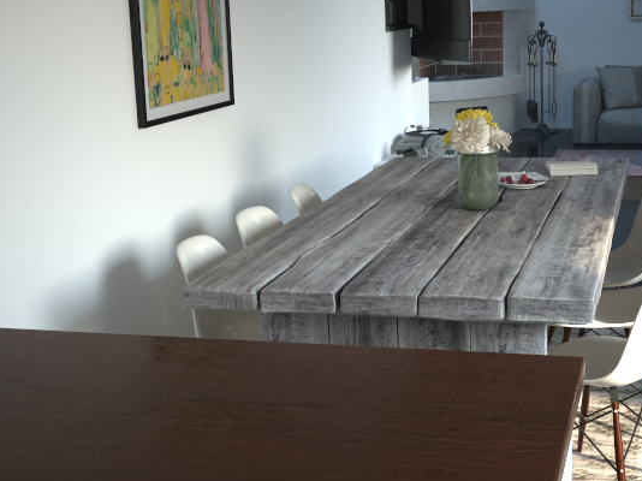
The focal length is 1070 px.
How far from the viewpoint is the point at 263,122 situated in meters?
4.95

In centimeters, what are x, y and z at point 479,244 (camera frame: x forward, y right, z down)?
(334, 50, 1)

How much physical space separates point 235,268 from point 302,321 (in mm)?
253

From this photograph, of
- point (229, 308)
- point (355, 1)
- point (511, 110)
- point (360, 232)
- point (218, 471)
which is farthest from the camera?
point (511, 110)

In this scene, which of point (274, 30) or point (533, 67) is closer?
point (274, 30)

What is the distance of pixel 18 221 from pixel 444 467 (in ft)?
6.59

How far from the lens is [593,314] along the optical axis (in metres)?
2.70

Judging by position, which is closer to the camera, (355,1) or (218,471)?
(218,471)

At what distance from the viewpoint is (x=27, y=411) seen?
1787mm

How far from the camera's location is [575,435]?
3.75 meters

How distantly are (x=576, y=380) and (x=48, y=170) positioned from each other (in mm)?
2022

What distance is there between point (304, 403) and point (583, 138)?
9.49 m

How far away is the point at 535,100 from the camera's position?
1208 centimetres

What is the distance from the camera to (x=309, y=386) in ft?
5.98

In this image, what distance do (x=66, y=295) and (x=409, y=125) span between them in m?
4.56

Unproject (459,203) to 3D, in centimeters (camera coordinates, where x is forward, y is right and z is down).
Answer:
(398, 52, -14)

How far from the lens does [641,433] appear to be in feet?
12.3

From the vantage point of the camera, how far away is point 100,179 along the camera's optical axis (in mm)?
3589

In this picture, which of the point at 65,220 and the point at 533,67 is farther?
the point at 533,67

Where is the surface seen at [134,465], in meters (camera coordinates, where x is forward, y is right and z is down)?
(1.56, -0.26, 0.32)

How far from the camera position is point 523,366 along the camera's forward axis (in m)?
1.86

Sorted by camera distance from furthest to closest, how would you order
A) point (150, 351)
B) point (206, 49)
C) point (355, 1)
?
point (355, 1)
point (206, 49)
point (150, 351)

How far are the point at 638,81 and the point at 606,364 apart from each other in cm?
820
